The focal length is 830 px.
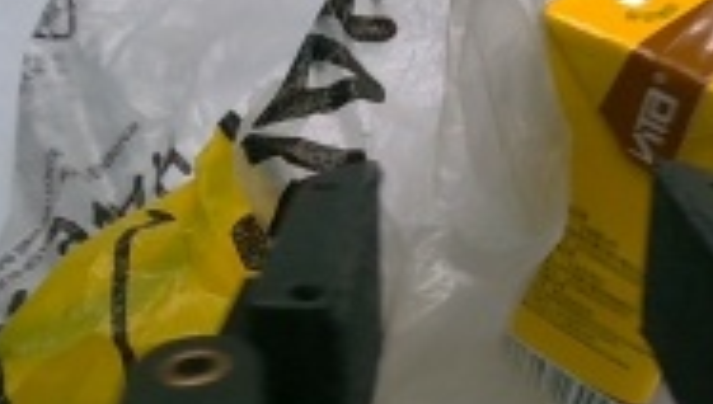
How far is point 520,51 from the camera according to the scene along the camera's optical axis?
12.1 cm

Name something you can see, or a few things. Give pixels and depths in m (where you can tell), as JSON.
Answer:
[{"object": "bag", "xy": [196, 51]}, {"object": "carton", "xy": [703, 51], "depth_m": 0.117}]

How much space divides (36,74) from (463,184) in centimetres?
14.0

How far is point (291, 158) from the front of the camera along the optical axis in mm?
138

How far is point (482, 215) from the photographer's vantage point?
12.8 cm

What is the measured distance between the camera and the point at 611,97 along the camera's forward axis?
125 mm

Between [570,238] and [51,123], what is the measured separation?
13.2 centimetres

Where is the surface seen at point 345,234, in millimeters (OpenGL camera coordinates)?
(-1, -3, -86)

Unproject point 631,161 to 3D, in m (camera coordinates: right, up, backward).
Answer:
(0.044, 0.006, -0.130)

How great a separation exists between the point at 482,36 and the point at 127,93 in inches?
4.58

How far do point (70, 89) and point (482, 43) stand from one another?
0.130m

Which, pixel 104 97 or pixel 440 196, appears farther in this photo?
pixel 104 97

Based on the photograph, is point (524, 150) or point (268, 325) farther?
point (524, 150)

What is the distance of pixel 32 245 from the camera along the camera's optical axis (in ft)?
0.651

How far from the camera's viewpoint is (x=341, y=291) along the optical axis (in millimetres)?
76

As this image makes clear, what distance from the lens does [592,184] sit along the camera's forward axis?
13.4cm

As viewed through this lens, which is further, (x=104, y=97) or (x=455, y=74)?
(x=104, y=97)

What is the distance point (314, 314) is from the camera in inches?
2.89
